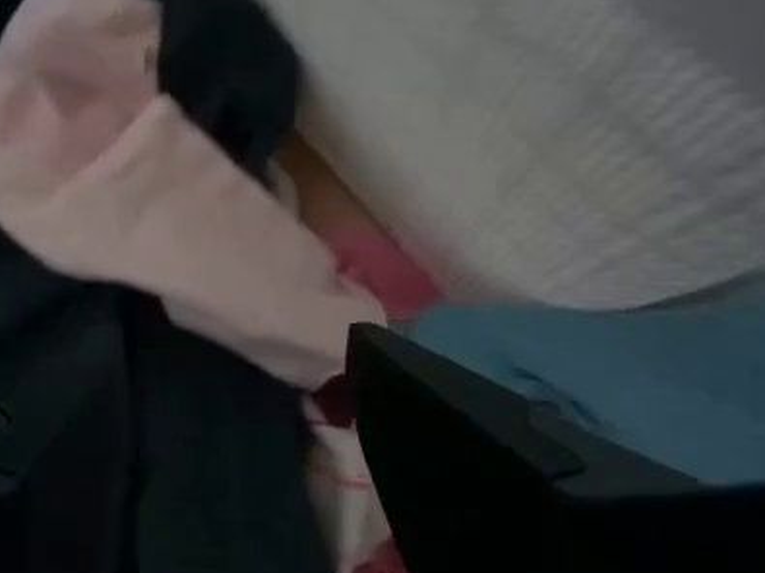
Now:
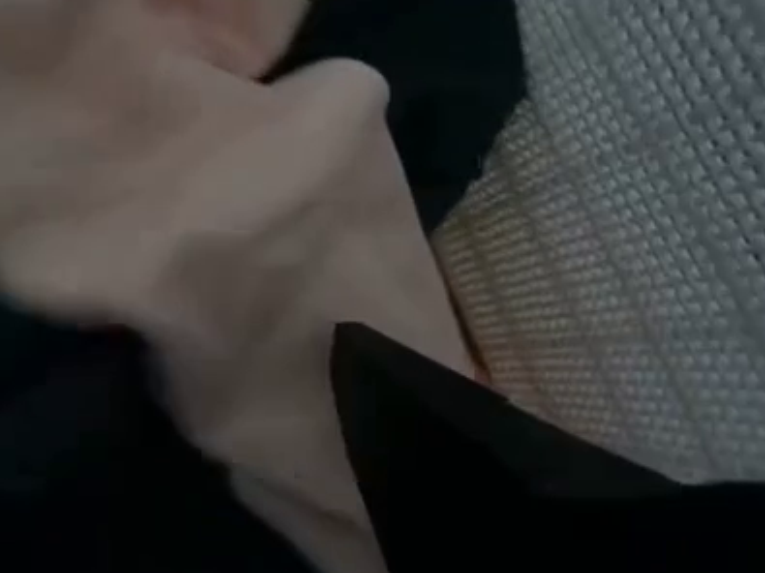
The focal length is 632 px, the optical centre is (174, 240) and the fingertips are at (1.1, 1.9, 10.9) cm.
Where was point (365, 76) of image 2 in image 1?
[158, 106]
